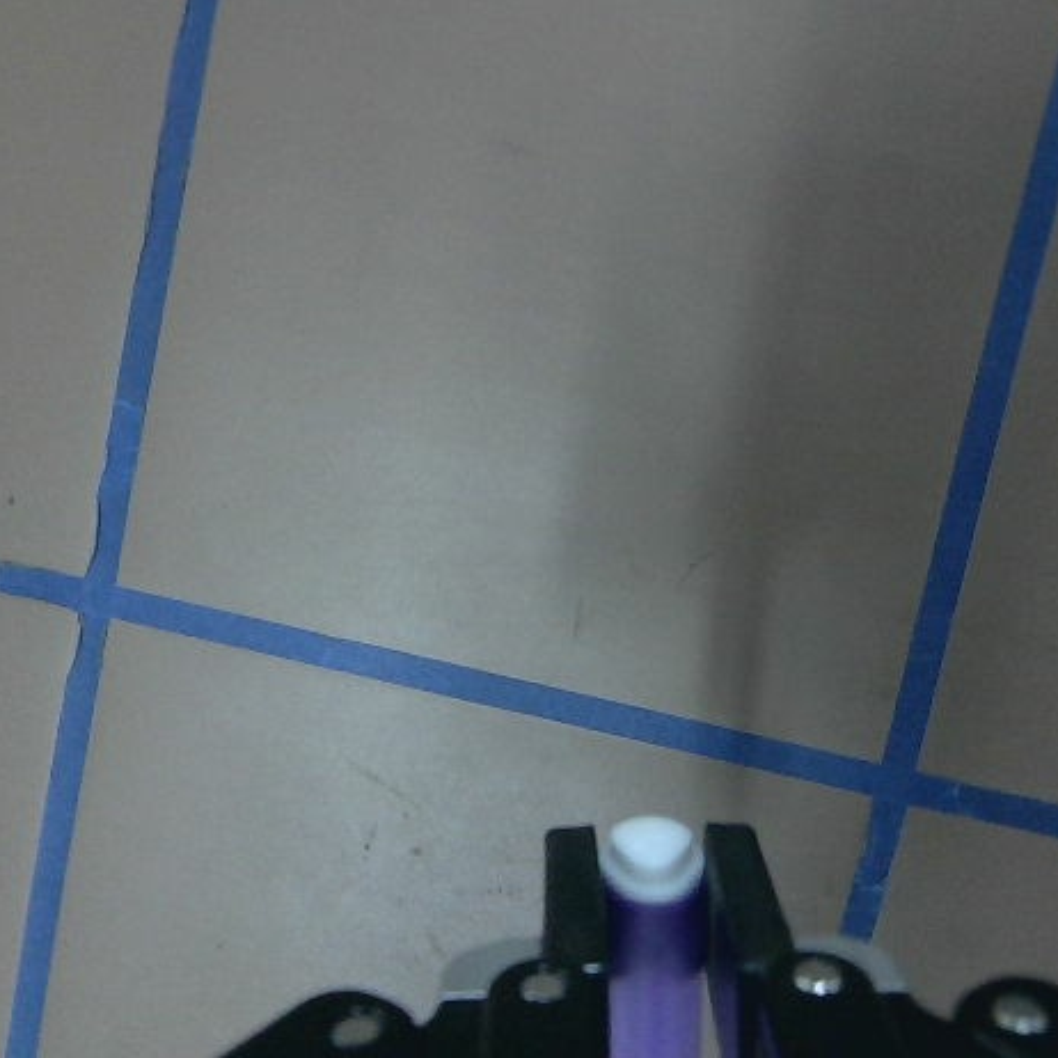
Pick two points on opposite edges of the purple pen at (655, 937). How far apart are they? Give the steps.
Actual size ≈ 1.1 cm
Edges: (611, 939), (703, 935)
Size in the image = sqrt((703 - 611)^2 + (939 - 935)^2) = 92 px
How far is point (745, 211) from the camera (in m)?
0.296
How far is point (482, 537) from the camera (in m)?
0.310
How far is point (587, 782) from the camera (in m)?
0.316
